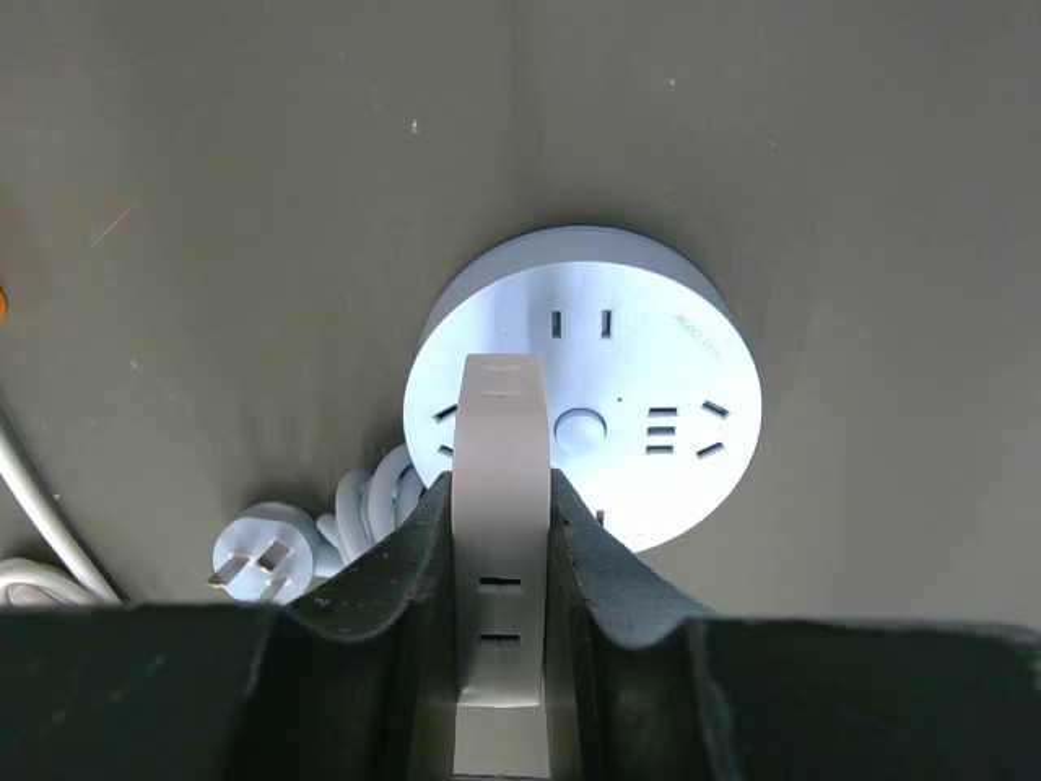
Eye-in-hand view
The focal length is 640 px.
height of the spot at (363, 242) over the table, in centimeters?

0.0 cm

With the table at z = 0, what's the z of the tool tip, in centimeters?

6.2 cm

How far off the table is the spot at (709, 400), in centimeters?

2.9 cm

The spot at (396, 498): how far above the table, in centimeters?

2.9 cm

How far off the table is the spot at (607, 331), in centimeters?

2.9 cm

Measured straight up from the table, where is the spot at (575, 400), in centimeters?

3.0 cm

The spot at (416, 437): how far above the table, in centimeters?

3.1 cm

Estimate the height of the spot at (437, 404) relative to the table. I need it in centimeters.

3.1 cm

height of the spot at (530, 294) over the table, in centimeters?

2.9 cm

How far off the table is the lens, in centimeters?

17.7 cm

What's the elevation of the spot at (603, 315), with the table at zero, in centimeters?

2.9 cm

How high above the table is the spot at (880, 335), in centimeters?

0.0 cm

